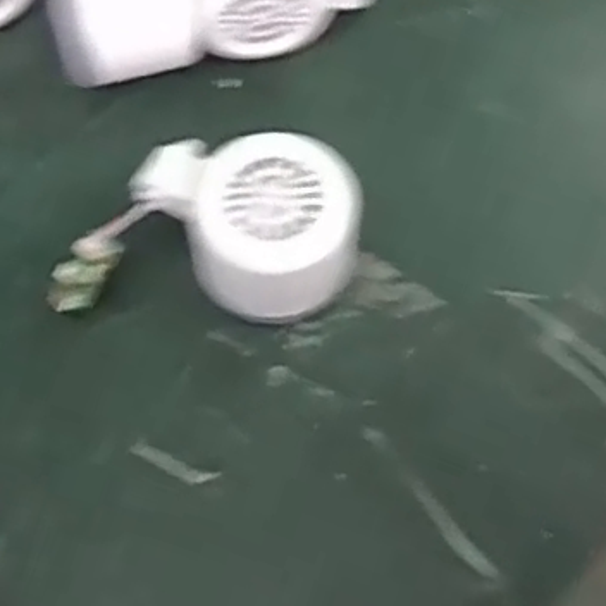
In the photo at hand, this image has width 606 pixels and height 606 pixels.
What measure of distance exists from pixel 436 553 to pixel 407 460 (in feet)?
0.117

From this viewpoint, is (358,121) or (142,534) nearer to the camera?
(142,534)

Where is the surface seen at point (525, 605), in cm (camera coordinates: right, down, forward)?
(7.5, 10.2, 37.4)

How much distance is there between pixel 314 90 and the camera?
46.5 centimetres

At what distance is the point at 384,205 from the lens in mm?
444

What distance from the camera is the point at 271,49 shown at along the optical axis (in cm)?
45.9

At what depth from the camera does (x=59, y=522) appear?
385 mm

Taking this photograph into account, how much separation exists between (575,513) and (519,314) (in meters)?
0.081

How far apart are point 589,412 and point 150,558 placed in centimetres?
17.1

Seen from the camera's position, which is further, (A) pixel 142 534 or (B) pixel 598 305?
(B) pixel 598 305

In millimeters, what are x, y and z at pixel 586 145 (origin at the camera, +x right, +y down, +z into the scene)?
(120, -67, 457)

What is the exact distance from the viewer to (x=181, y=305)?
425mm

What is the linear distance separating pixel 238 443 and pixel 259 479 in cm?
1.6

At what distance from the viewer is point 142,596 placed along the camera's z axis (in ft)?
1.225

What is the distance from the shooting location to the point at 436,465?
40.0 centimetres

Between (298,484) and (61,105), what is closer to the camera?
(298,484)

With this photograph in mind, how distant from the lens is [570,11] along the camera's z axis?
0.485 m

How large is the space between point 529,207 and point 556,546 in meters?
0.140

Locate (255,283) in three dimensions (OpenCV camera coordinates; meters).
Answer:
(-0.017, -0.007, 0.381)

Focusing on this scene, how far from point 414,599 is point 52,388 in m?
0.154

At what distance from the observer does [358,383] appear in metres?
0.412
